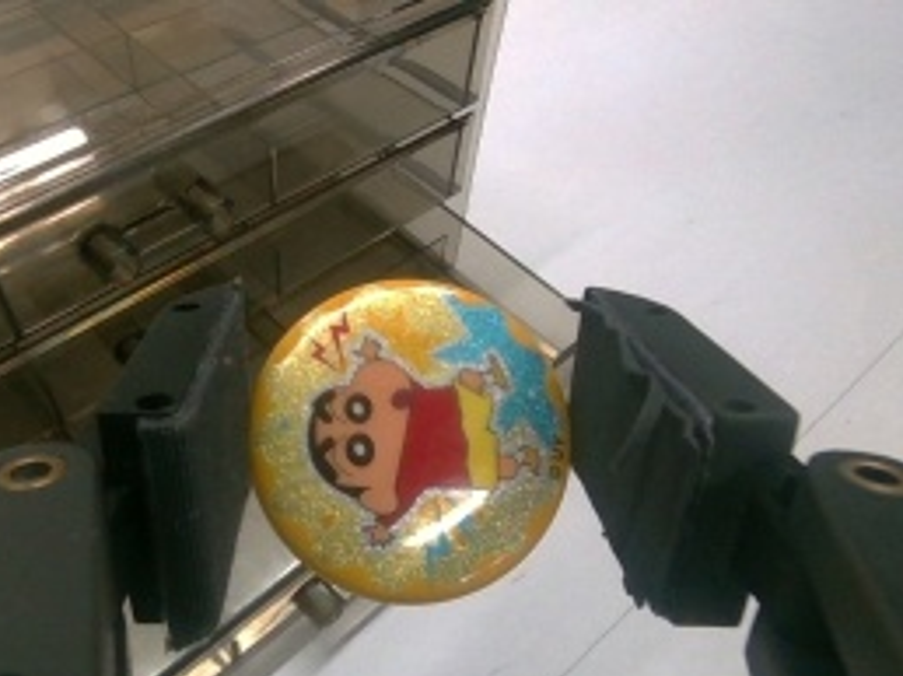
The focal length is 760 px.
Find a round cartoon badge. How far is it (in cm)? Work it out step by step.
Position in the image: (407, 404)
Endpoints: (411, 281), (411, 600)
Span in pixels = 600 − 281 = 319 px
True span ≈ 4.4 cm
Depth = focal length × true span / span in pixels = 760 × 4.4 / 319 = 10.5 cm
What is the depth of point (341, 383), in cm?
10.6
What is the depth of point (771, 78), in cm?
38.0
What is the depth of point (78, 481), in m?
0.07
